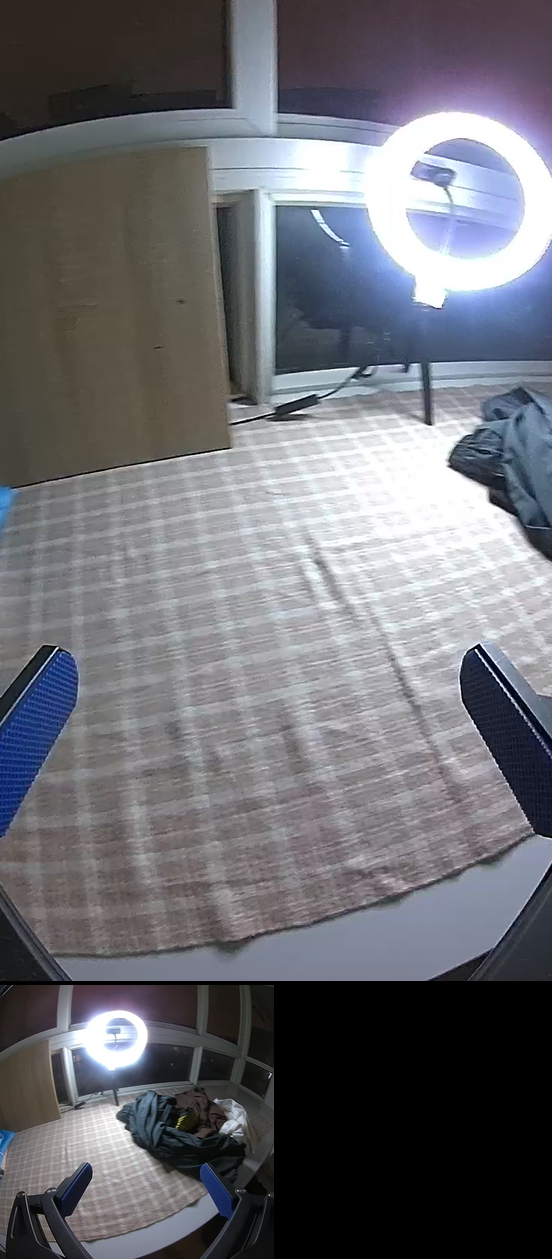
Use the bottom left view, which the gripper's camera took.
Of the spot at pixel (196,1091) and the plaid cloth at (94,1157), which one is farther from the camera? The spot at pixel (196,1091)
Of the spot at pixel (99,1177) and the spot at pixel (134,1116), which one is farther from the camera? The spot at pixel (134,1116)
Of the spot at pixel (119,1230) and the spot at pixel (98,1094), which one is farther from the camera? The spot at pixel (98,1094)
